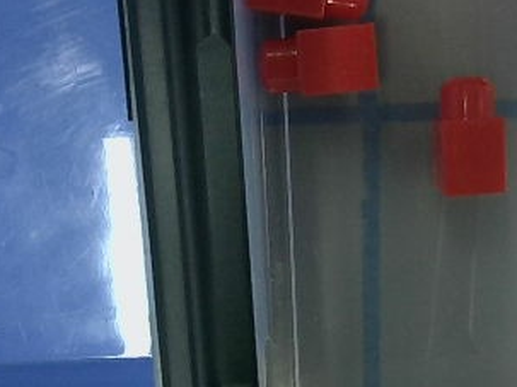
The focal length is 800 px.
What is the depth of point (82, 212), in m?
0.437
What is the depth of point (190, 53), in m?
0.245
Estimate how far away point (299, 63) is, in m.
0.390
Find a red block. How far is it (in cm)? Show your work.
Position in the image: (470, 127)
Endpoints: (471, 77), (471, 195)
Span in the image = 195 - 77 = 118 px
Physical span ~ 5.9 cm
Depth = focal length * physical span / span in the image = 800 * 5.9 / 118 = 40.0 cm
